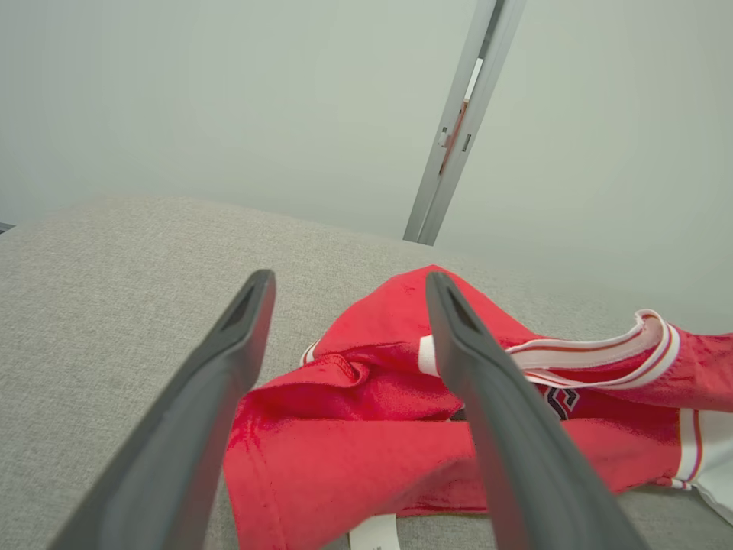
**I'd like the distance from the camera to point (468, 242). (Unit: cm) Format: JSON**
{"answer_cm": 87.6}

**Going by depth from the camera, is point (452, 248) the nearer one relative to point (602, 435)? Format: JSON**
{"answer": false}

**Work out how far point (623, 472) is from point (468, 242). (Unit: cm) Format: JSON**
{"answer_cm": 66.4}

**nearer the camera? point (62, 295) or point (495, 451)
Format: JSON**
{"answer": "point (495, 451)"}

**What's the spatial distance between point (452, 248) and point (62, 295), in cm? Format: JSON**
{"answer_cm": 75.2}

